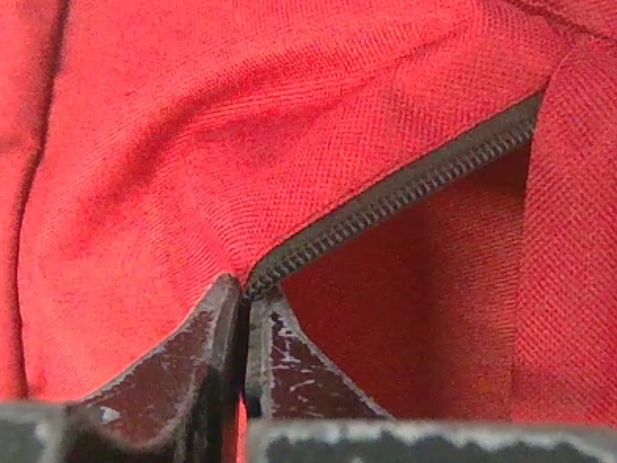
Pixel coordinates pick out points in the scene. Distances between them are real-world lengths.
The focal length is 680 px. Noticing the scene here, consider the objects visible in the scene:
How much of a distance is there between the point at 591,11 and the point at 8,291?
0.786 ft

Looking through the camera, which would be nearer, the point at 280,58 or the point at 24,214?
the point at 280,58

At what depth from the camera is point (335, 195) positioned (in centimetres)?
16.6

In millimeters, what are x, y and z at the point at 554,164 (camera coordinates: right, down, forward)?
(63, -17, 176)

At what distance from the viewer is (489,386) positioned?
0.679ft

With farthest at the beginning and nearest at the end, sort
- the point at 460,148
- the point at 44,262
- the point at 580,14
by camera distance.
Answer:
the point at 44,262 → the point at 580,14 → the point at 460,148

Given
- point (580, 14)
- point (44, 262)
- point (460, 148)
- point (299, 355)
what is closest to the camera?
point (299, 355)

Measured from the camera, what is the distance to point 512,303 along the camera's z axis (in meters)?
0.20

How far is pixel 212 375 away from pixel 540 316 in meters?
0.13

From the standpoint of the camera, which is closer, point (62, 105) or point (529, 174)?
point (529, 174)

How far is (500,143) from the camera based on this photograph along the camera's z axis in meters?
0.17

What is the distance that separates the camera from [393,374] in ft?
0.69

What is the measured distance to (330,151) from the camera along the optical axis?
173 mm

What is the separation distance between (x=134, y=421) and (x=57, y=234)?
0.18 meters

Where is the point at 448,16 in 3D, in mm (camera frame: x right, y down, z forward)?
(37, -57, 180)

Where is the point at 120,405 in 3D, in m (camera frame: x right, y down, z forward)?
(-0.022, 0.020, 0.078)

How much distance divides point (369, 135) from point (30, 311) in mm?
170

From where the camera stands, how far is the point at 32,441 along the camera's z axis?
0.03 m

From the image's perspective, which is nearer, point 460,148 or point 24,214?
point 460,148

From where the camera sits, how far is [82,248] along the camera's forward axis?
0.773 ft

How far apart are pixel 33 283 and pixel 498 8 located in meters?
0.20

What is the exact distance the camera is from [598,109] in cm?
17.3

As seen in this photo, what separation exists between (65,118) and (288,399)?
21.3cm
